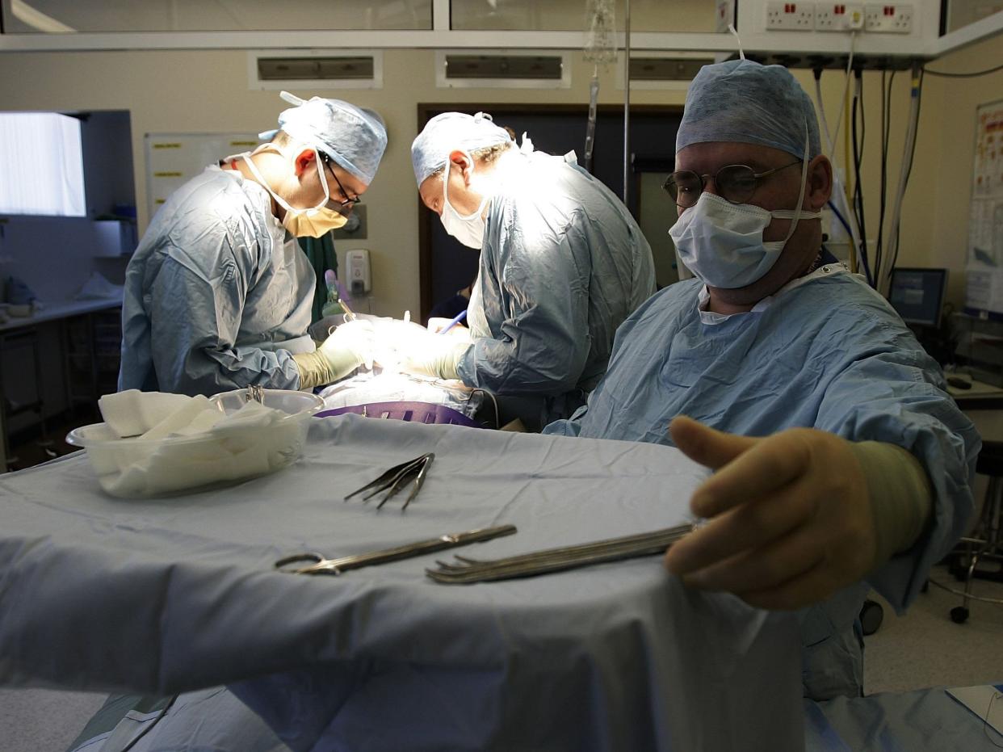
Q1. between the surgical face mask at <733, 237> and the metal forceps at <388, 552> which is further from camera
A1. the surgical face mask

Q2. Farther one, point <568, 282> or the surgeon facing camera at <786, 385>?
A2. point <568, 282>

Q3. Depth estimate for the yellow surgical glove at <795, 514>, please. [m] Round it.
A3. roughly 0.8 m

